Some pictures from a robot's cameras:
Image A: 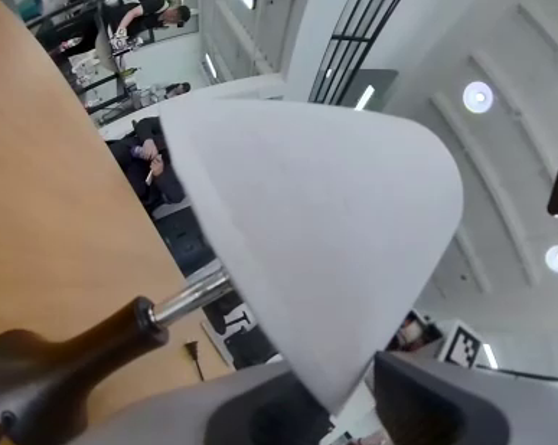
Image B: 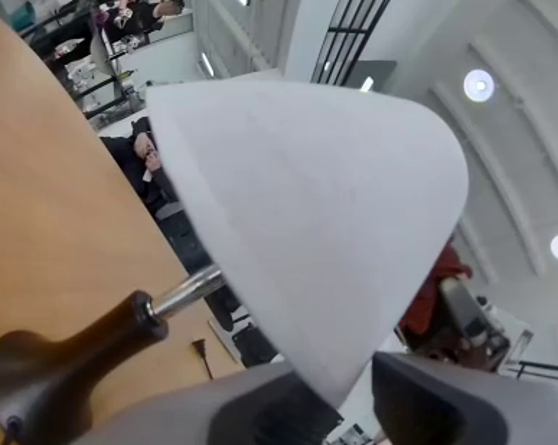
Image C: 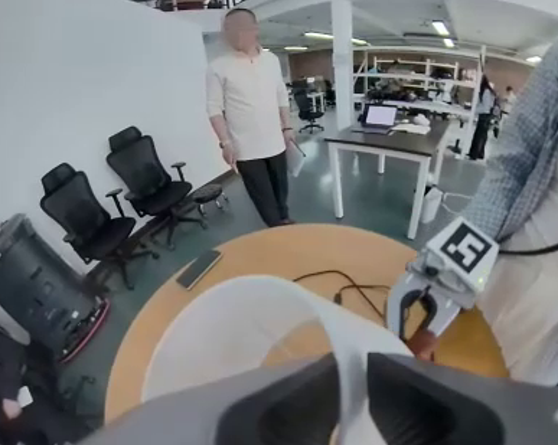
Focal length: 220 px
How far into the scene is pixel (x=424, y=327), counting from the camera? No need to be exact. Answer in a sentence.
In camera coordinates, pixel (x=424, y=327) has a depth of 21 cm.
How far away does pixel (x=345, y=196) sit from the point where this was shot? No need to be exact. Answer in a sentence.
In camera coordinates, pixel (x=345, y=196) has a depth of 211 cm.
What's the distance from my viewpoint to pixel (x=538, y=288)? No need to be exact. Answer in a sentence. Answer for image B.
Pixel (x=538, y=288) has a depth from the camera of 242 cm.
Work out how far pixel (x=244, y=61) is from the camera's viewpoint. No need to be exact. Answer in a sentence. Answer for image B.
Relative to the camera, pixel (x=244, y=61) sits at a depth of 366 cm.
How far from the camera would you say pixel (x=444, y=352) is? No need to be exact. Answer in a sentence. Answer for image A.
Pixel (x=444, y=352) lies at roughly 16 cm from the camera.
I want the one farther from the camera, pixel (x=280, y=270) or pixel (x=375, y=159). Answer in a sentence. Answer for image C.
Depth comparison of pixel (x=280, y=270) and pixel (x=375, y=159): the farther is pixel (x=375, y=159).
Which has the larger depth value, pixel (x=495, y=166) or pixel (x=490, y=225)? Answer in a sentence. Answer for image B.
Between pixel (x=495, y=166) and pixel (x=490, y=225), the object deeper in the scene is pixel (x=490, y=225).
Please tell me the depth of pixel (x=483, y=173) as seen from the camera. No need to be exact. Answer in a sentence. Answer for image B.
Pixel (x=483, y=173) is at a depth of 329 cm.
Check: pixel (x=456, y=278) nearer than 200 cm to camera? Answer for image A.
No.
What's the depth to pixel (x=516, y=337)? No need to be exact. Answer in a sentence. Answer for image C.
The camera sees pixel (x=516, y=337) at a depth of 21 cm.
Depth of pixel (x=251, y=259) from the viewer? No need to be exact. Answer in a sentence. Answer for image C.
Pixel (x=251, y=259) sits 69 cm from the camera.
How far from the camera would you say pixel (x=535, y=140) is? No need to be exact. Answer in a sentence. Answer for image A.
Pixel (x=535, y=140) lies at roughly 202 cm from the camera.
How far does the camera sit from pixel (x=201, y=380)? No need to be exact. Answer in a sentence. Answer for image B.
The distance between the lens and pixel (x=201, y=380) is 35 cm.
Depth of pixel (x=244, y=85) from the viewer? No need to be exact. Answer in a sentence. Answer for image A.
Pixel (x=244, y=85) is at a depth of 248 cm.
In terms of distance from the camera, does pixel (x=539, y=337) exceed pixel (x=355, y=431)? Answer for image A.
No.
